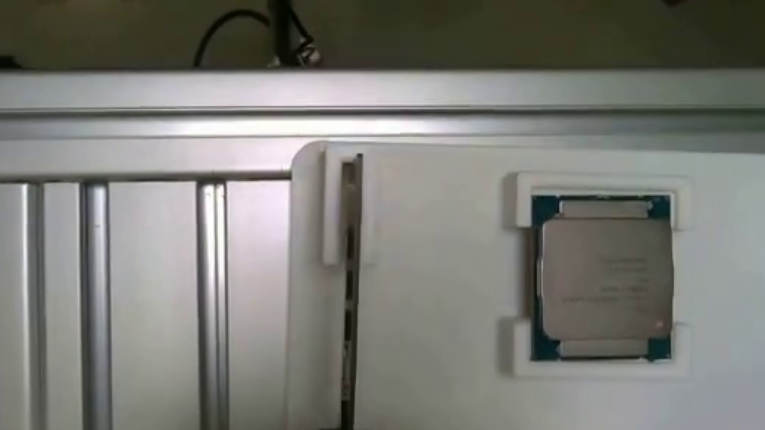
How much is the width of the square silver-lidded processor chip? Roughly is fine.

42 mm.

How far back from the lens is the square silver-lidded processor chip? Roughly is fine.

179 mm.

